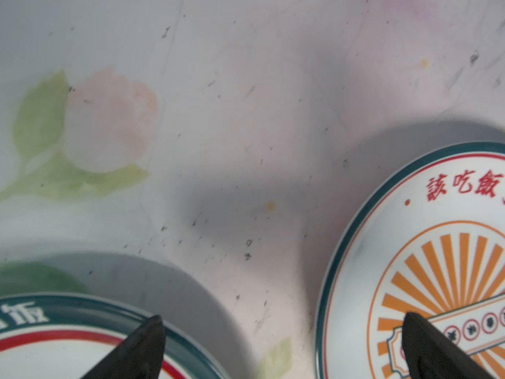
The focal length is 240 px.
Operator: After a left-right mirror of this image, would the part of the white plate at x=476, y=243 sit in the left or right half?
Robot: left
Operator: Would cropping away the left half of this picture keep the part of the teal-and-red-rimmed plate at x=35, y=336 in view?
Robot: no
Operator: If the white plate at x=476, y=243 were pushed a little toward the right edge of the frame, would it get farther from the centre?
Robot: yes
